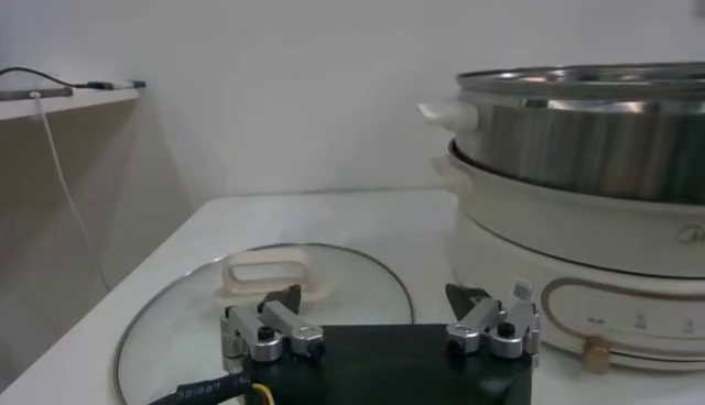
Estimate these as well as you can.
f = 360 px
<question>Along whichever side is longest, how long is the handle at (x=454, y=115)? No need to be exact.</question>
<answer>I make the handle at (x=454, y=115) about 45 millimeters.</answer>
